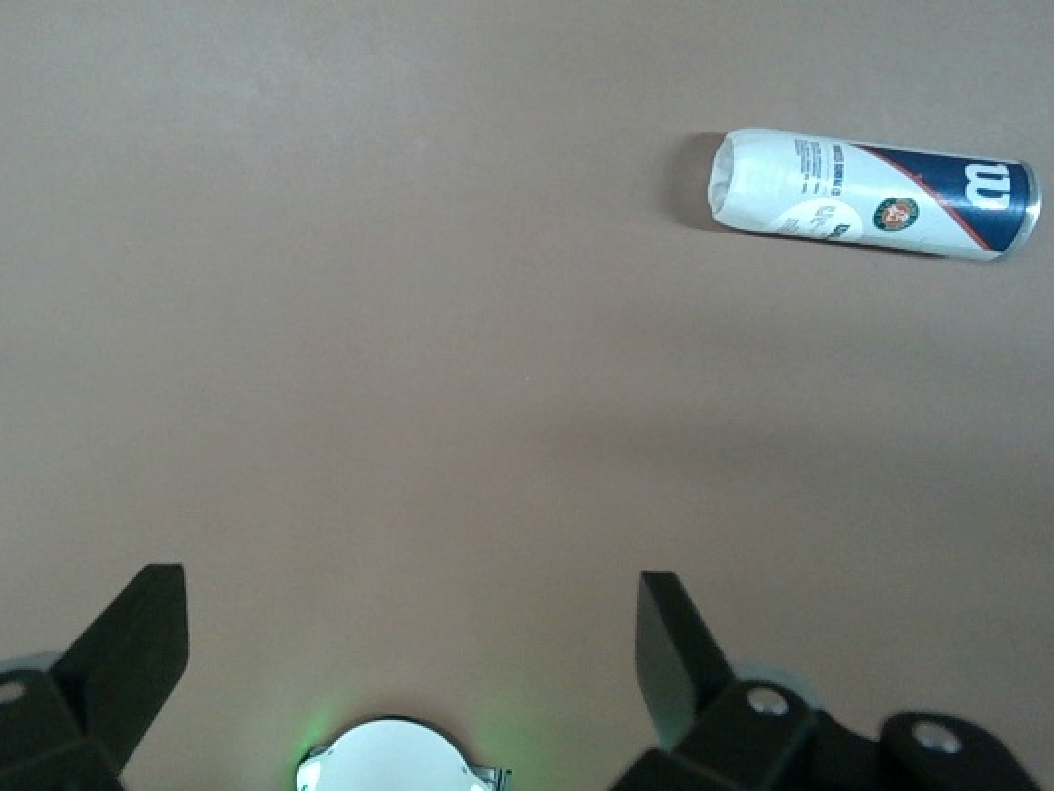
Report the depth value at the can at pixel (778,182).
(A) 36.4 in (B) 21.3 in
B
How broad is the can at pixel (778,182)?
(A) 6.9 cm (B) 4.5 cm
A
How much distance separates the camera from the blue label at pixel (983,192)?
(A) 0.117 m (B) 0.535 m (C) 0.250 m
B
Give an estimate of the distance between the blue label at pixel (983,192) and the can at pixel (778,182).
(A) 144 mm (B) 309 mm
A
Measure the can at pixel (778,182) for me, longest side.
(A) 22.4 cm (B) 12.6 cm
A
